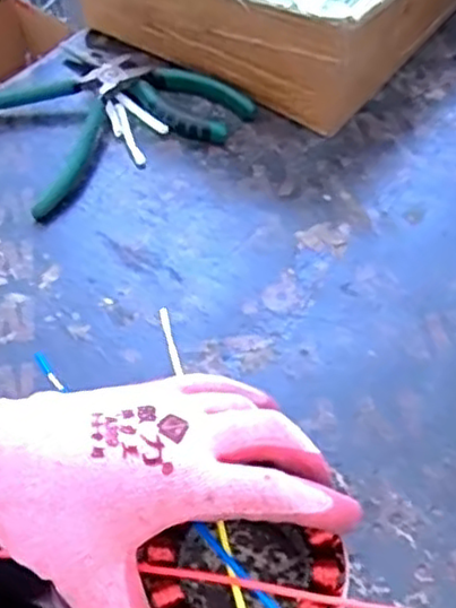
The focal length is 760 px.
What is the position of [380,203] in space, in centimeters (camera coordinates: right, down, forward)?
(10.0, -6.5, 49.3)

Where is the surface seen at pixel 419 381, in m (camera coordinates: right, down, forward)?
(0.105, 0.042, 0.413)

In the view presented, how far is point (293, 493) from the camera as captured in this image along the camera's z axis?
0.994 ft

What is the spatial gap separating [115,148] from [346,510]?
31.3 centimetres

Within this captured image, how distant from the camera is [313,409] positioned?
0.398m

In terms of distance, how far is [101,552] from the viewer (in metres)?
0.285

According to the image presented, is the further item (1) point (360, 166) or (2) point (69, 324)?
(1) point (360, 166)

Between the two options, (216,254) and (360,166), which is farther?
(360,166)

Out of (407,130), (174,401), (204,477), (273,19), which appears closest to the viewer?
(204,477)

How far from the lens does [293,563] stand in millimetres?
348

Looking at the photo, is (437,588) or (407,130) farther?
(407,130)

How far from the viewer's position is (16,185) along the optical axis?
495mm

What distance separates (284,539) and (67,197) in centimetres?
26.5

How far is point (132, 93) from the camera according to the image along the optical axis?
0.542 m

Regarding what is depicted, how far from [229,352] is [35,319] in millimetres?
112

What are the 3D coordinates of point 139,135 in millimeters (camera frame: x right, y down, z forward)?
(-62, -118, 533)

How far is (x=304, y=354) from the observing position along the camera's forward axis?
1.378 ft

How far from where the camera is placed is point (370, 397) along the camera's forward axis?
1.331 feet

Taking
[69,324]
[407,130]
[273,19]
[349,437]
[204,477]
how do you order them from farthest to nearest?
[407,130], [273,19], [69,324], [349,437], [204,477]

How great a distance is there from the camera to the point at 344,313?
44.0cm

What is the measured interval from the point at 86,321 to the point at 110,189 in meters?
0.108

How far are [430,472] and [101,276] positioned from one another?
0.216 meters

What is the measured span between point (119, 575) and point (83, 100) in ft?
1.177
